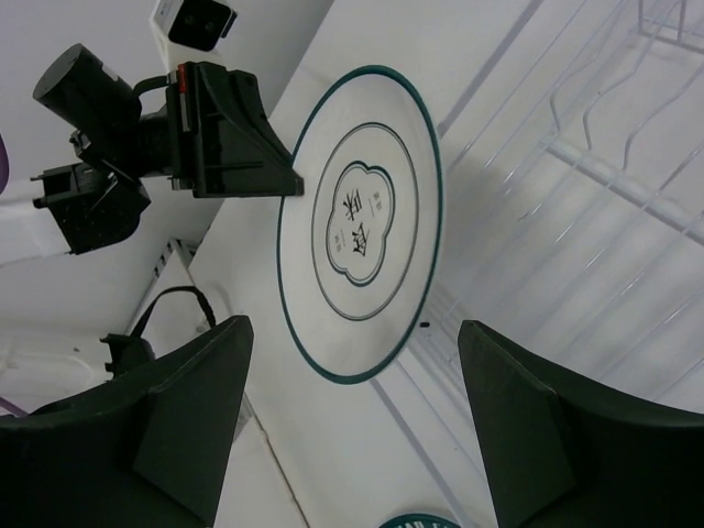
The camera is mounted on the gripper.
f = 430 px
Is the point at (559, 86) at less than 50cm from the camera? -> Yes.
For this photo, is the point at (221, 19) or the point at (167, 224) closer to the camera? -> point at (221, 19)
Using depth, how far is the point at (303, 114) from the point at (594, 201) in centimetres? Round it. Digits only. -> 44
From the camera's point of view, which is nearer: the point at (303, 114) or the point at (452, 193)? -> point at (452, 193)
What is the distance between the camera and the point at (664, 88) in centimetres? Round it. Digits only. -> 32
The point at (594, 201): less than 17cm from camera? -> No.
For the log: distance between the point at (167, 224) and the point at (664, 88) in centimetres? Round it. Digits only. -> 79
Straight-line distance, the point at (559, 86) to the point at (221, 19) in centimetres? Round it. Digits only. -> 29
